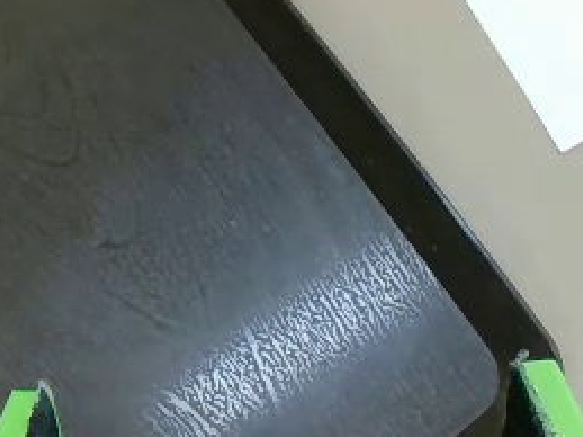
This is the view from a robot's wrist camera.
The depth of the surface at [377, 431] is 37.5 centimeters.
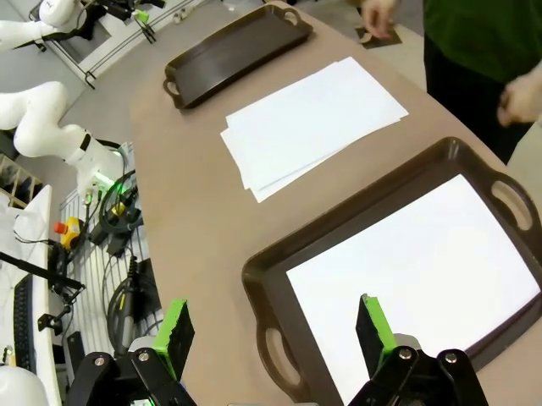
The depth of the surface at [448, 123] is 43.8 centimeters.
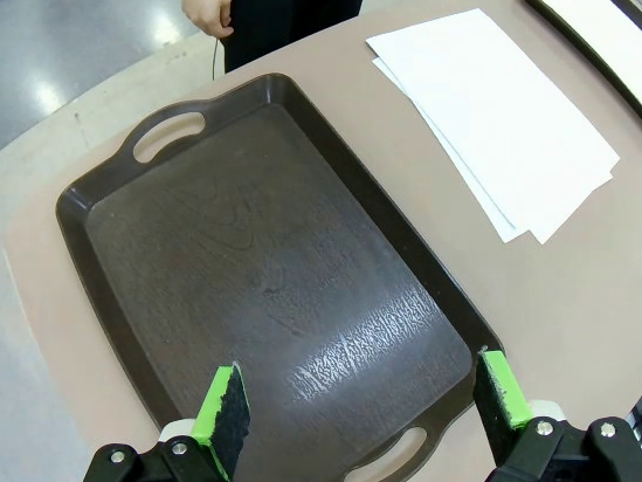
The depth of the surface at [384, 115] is 46.0 centimeters.
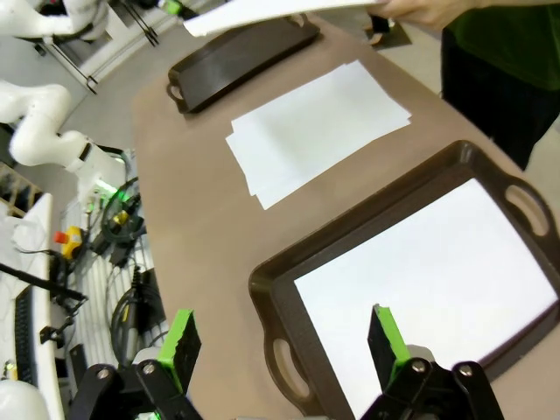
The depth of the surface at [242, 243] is 49.5 centimeters.
